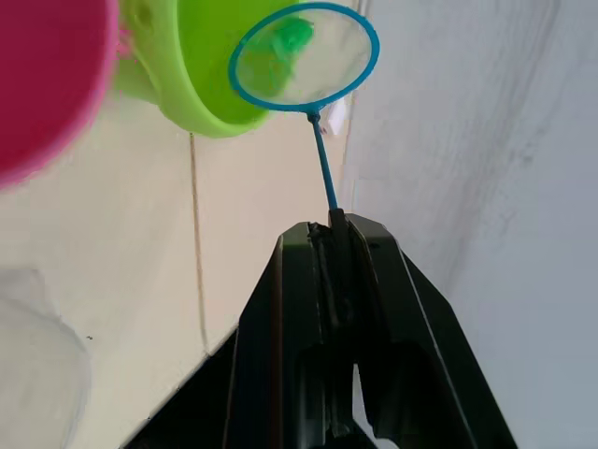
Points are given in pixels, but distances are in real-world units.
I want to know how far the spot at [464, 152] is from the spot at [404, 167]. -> Approx. 9.6 centimeters
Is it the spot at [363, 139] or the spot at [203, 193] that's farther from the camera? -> The spot at [363, 139]
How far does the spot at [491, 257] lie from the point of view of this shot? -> Approx. 64.3 centimeters
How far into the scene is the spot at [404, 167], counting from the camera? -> Approx. 57.6 centimeters
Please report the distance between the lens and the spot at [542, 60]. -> Approx. 48.6 centimeters
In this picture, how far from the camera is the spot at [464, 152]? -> Approx. 56.7 centimeters
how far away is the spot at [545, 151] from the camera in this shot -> Approx. 53.8 centimeters
